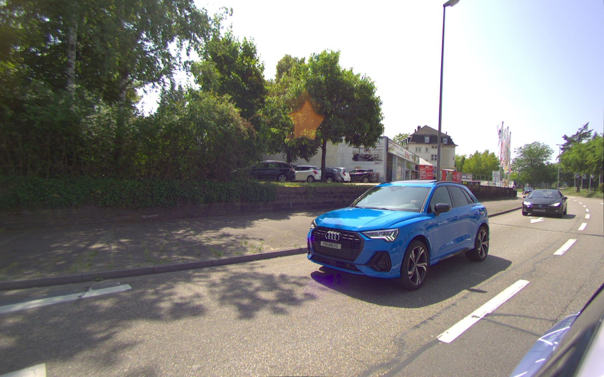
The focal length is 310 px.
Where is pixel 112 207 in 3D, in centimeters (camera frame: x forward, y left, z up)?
(974, 577, -69)

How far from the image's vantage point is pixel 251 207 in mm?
12807

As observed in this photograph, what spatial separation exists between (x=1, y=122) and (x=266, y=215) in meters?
8.32

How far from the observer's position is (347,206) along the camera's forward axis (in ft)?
18.6

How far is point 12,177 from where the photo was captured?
8382 mm

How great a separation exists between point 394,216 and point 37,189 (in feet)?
30.9

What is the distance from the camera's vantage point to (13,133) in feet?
27.4

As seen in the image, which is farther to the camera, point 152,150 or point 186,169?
point 186,169

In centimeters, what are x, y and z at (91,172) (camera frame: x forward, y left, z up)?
(967, 641, 36)

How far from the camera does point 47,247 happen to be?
6545 mm

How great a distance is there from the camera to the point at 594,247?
7.61 meters

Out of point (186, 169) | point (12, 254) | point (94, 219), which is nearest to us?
point (12, 254)

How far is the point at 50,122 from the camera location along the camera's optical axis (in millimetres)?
8799

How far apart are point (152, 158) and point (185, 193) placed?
1.57 meters

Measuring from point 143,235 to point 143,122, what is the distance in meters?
4.08

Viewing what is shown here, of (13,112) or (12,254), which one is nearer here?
(12,254)

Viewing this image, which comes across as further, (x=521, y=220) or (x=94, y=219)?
(x=521, y=220)

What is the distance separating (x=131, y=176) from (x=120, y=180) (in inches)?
24.5

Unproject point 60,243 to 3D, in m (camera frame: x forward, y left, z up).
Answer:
(6.92, 5.25, -1.25)

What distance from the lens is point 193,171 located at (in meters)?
11.9

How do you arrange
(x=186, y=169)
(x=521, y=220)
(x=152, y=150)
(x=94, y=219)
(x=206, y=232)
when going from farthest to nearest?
(x=521, y=220) → (x=186, y=169) → (x=152, y=150) → (x=94, y=219) → (x=206, y=232)

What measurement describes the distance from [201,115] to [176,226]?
389cm

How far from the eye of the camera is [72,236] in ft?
24.9
